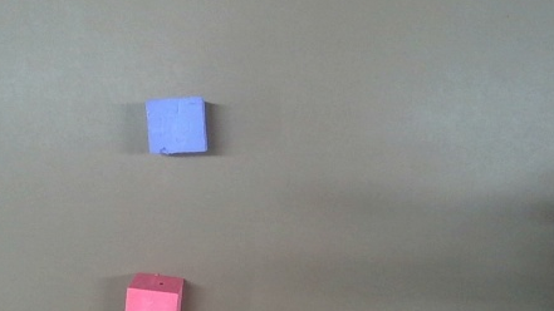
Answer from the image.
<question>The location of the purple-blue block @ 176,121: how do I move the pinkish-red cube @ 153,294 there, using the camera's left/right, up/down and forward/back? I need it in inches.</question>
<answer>right by 1.2, up by 7.6, back by 1.3</answer>
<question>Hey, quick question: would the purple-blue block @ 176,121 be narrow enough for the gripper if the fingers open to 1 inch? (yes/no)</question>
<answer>No</answer>
